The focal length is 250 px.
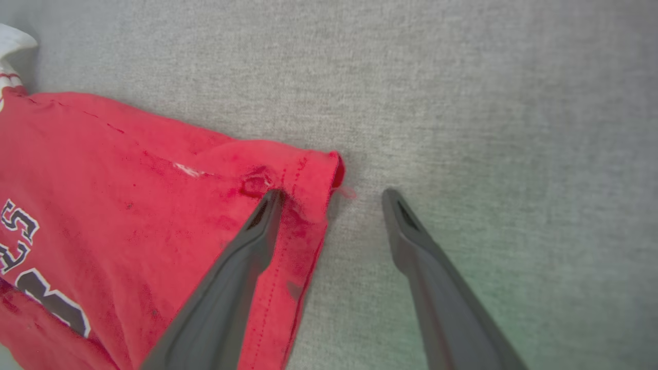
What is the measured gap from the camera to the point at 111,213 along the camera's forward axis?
0.150 metres

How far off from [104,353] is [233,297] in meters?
0.159

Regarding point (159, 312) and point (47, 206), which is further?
point (47, 206)

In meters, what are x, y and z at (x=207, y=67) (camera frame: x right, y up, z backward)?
(-0.065, 0.062, -0.135)

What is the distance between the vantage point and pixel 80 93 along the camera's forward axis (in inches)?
6.45

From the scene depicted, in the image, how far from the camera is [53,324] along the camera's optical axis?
0.534ft

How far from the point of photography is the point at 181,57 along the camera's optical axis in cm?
14.2

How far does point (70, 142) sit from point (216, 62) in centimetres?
13.1

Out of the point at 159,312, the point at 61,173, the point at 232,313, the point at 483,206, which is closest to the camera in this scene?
the point at 232,313

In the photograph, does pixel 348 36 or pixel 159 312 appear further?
pixel 159 312

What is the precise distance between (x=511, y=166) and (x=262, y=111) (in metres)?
0.105

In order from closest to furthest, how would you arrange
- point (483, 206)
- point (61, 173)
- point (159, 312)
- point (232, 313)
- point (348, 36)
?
point (232, 313) → point (483, 206) → point (348, 36) → point (159, 312) → point (61, 173)

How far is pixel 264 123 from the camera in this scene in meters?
0.119

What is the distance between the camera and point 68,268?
15.8 cm

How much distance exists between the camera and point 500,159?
89mm

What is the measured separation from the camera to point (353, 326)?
3.99 inches

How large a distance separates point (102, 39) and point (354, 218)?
223 millimetres

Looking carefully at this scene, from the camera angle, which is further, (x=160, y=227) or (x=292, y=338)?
(x=160, y=227)

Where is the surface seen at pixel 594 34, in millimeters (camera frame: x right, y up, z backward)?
(96, 53, -83)

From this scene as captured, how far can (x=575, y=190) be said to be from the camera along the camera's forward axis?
0.081 metres

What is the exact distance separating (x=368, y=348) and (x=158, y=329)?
112 millimetres

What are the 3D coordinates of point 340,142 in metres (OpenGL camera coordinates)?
(0.006, 0.017, -0.107)

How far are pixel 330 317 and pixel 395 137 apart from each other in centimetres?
7.9
